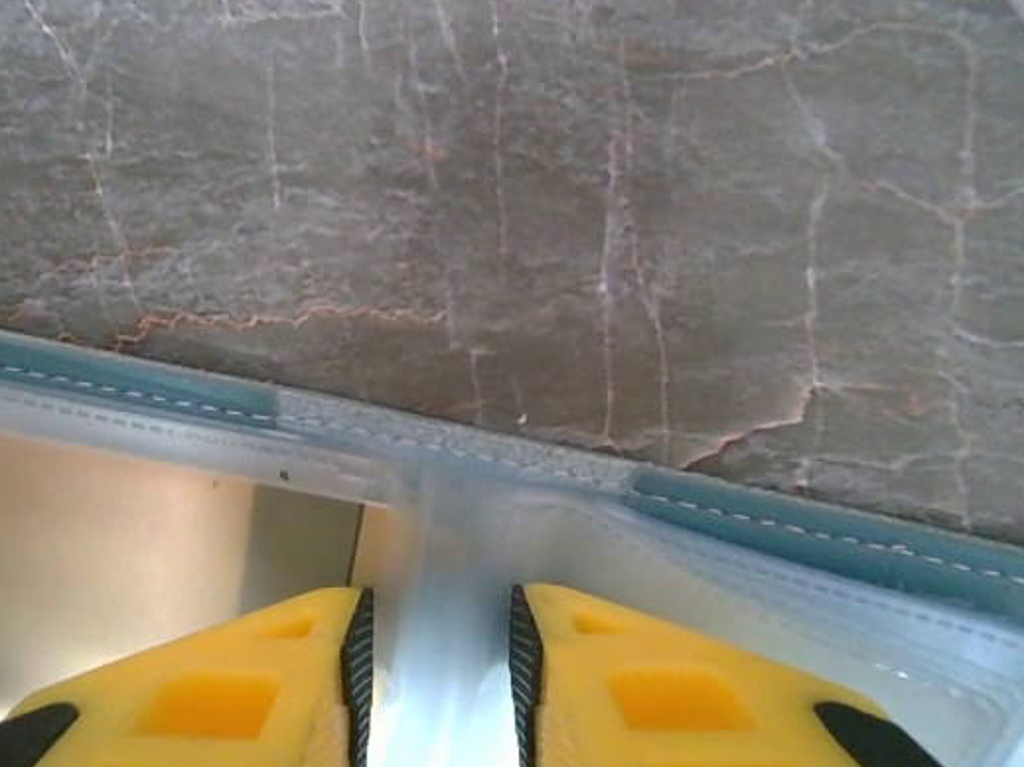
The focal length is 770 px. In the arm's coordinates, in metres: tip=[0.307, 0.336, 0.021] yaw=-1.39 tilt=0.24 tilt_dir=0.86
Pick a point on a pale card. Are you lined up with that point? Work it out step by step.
Pale card: pixel (101, 553)
Where the gripper would land: (445, 618)
Offset right in the picture ≈ -0.044 m
Offset up in the picture ≈ 0.005 m
Picture right, in the arm's axes = (cos(yaw), sin(yaw)) = (cos(-1.39), sin(-1.39)) = (0.180, -0.984)
Picture up, in the arm's axes = (-sin(yaw), cos(yaw)) = (0.984, 0.180)
Move = offset right × picture right + offset up × picture up = -0.044 × (0.180, -0.984) + 0.005 × (0.984, 0.180) = (-0.003, 0.044) m
Goal = tip + move = (0.307, 0.336) + (-0.003, 0.044) = (0.304, 0.380) m
Length of the move = √((-0.003)² + 0.044²) = 0.044 m
Lined up (within 0.02 m)? 0.044 ≥ 0.02, so no
